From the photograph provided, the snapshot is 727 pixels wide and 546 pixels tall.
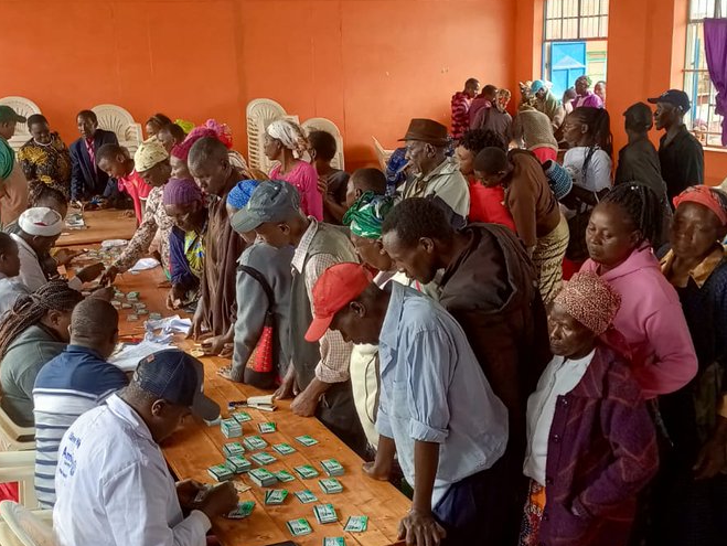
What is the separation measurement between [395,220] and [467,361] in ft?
1.61

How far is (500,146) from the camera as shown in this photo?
541 cm

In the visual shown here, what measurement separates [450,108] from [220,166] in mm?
9912

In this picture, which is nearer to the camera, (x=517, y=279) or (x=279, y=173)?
(x=517, y=279)

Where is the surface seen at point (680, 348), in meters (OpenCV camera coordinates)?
(1.02, 0.24, 3.04)

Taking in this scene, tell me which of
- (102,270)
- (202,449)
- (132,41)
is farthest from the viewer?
(132,41)

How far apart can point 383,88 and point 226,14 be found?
253cm

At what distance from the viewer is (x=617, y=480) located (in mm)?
2732

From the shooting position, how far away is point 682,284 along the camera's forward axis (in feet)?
11.1

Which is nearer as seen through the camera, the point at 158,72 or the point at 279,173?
the point at 279,173

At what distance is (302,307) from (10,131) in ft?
12.4

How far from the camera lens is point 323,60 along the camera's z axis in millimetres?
13649

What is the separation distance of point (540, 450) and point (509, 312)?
0.44 metres

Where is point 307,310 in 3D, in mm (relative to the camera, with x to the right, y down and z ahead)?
(-218, 147, 3698)

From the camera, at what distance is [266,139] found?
19.8 ft

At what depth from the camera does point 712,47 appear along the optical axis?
11.0 metres

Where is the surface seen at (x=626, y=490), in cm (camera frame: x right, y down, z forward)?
(76, 63, 273)

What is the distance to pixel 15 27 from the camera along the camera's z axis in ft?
39.6

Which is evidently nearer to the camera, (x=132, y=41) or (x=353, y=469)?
(x=353, y=469)

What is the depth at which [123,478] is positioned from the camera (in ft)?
8.37

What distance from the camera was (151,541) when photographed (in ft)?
8.51

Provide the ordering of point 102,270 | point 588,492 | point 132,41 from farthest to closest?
point 132,41 > point 102,270 > point 588,492

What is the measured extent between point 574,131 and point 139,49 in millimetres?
7502
